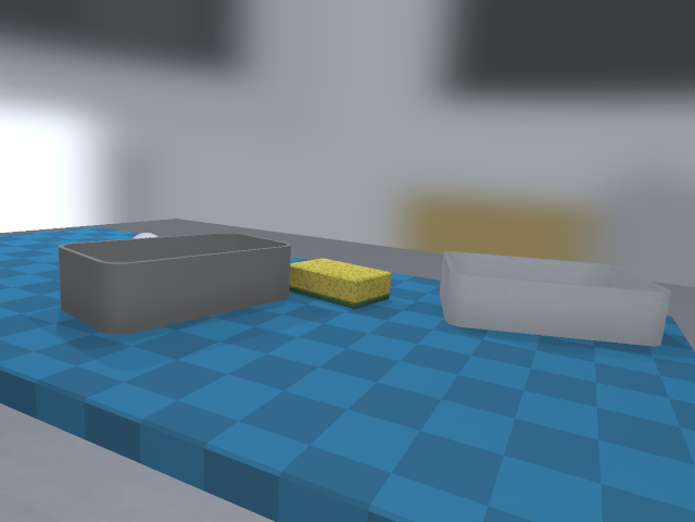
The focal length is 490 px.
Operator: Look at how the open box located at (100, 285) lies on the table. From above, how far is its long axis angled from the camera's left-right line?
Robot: 50°
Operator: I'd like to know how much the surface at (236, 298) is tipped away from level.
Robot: 90°
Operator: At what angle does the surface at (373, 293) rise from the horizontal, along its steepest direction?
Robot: 88°
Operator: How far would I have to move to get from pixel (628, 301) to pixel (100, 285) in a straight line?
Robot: 19.3 in
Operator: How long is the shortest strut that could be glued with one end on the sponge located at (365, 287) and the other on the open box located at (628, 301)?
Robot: 2.5 in
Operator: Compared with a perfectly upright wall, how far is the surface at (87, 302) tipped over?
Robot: 0°
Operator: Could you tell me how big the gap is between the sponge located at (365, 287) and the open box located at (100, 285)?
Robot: 0.4 in
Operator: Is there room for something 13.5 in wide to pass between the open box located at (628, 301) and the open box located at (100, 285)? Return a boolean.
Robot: false
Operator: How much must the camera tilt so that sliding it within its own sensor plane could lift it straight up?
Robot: 11°
